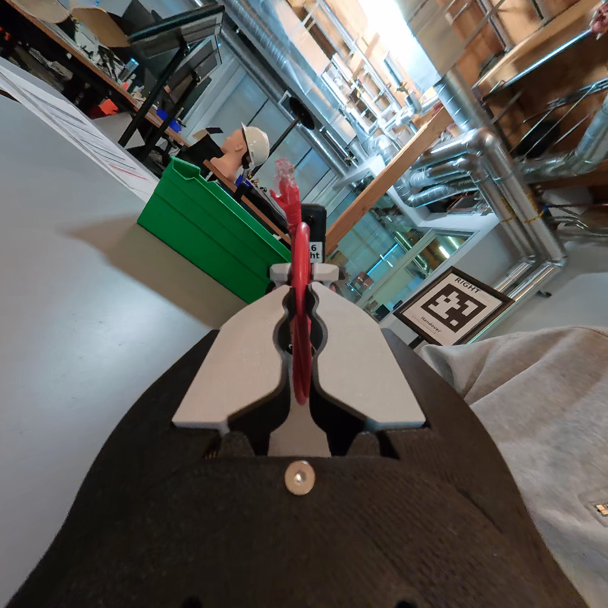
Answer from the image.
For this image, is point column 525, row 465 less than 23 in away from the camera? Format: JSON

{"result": true}

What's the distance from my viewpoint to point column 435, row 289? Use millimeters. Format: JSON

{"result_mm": 986}

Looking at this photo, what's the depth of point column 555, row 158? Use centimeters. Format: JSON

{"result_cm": 210.3}

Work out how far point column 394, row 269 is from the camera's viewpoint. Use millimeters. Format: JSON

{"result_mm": 4146}

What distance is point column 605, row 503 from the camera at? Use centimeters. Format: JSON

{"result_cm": 23.0}

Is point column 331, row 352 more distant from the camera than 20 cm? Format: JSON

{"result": false}

